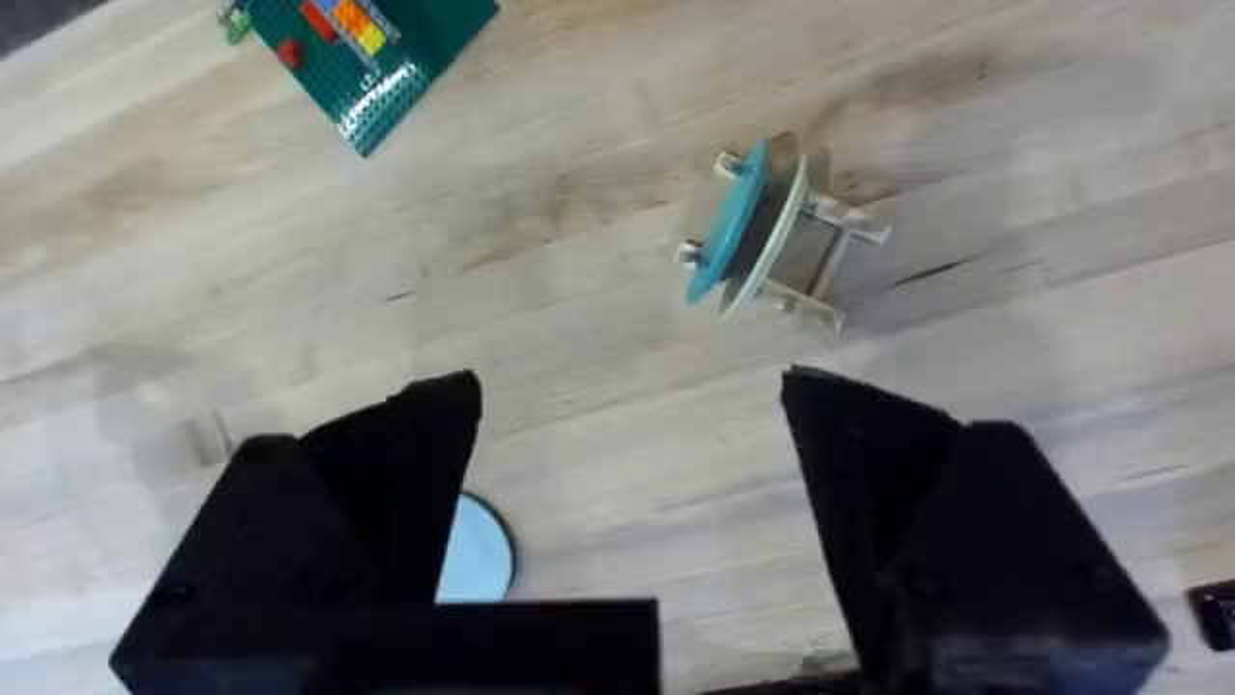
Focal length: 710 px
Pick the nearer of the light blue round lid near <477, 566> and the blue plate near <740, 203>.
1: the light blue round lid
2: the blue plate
2
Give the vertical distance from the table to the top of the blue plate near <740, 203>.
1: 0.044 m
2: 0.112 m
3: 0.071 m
2
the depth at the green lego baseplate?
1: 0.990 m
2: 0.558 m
2
